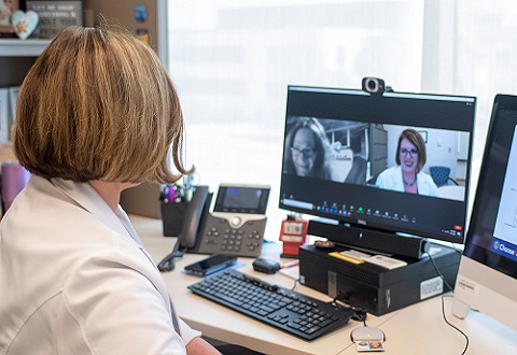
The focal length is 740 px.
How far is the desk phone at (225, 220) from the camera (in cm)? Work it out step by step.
Opposite edges: (183, 222), (266, 221)
Real size across the view ≈ 26.6 cm
Size in the image = √((266 − 183)² + (222 − 221)²) = 83 px
Distance = focal length × real size / size in the image = 740 × 26.6 / 83 = 237.2 cm
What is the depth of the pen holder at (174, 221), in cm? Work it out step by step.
Opposite edges: (174, 202), (174, 237)
Real size across the view ≈ 11.7 cm
Size in the image = 237 − 202 = 35 px
Distance = focal length × real size / size in the image = 740 × 11.7 / 35 = 247.4 cm
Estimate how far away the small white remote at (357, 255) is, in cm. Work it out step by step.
Opposite edges: (342, 251), (368, 258)
Real size across the view ≈ 7.3 cm
Size in the image = √((368 − 342)² + (258 − 251)²) = 27 px
Distance = focal length × real size / size in the image = 740 × 7.3 / 27 = 200.1 cm
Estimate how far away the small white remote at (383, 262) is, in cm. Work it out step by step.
Opposite edges: (365, 259), (407, 264)
Real size across the view ≈ 10.8 cm
Size in the image = √((407 − 365)² + (264 − 259)²) = 42 px
Distance = focal length × real size / size in the image = 740 × 10.8 / 42 = 190.3 cm
